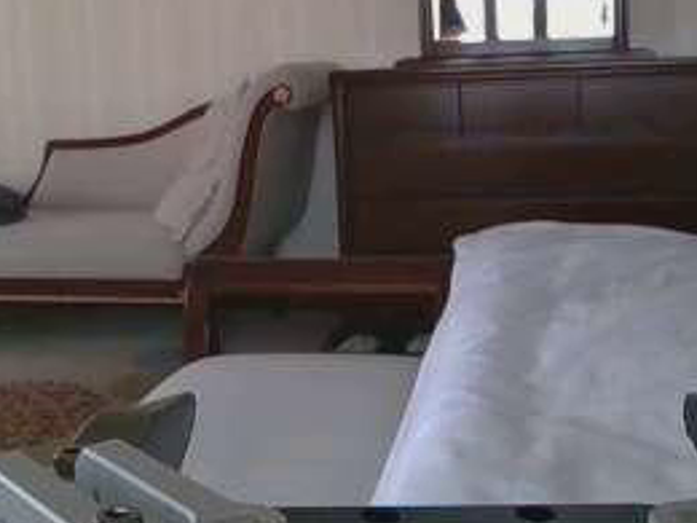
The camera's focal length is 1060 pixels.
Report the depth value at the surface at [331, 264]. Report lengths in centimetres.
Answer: 176.5cm
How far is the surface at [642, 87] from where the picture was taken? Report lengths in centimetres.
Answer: 295.1cm
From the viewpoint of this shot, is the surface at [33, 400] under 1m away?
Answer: No
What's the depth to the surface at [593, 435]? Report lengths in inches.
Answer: 34.7in
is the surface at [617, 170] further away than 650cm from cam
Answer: No
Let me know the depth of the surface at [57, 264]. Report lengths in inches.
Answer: 122.4in
